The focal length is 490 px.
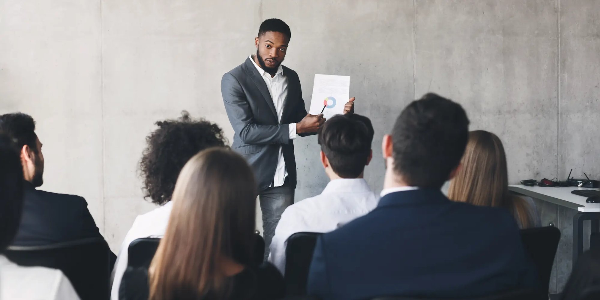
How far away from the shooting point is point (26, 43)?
140 inches

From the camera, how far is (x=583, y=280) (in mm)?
1108

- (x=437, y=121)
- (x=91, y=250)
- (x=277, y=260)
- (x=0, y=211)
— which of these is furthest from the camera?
(x=277, y=260)

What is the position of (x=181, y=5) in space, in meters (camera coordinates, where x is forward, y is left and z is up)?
(3.56, 0.85, 1.04)

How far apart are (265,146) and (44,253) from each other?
1.75m

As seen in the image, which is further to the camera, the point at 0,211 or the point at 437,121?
the point at 437,121

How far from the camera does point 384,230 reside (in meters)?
1.08

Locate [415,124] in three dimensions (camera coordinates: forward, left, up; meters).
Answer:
(1.15, -0.27, 0.06)

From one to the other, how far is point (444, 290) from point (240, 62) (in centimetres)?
280

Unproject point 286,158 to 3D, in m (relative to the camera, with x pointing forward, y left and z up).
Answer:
(3.11, 0.08, -0.06)

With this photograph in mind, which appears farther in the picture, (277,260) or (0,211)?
(277,260)

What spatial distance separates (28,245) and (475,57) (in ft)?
10.5

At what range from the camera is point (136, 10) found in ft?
11.6

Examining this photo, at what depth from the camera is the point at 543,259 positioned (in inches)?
68.1

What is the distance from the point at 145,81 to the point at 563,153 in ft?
10.5

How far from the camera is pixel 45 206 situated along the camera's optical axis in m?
1.65

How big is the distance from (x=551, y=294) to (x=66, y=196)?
3482mm

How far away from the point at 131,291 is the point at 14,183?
35 centimetres

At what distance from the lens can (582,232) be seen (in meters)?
2.94

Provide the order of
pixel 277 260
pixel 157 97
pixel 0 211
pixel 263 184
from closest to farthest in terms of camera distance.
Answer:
pixel 0 211 → pixel 277 260 → pixel 263 184 → pixel 157 97

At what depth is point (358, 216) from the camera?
181cm

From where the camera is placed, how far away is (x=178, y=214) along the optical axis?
1.10 metres
